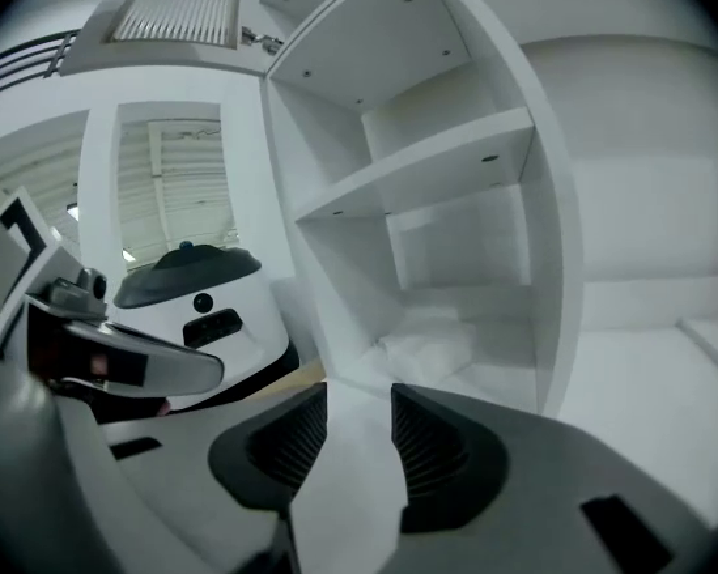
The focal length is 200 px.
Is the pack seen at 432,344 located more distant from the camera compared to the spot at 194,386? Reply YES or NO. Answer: YES
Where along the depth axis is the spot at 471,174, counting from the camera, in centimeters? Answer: 17.8cm, roughly.
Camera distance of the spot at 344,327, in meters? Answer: I'd say 0.312m.
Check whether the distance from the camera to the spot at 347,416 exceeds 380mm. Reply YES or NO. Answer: NO
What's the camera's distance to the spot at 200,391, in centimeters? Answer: Somewhere near 10.8cm.
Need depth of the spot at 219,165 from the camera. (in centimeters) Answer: That's 232.6cm.
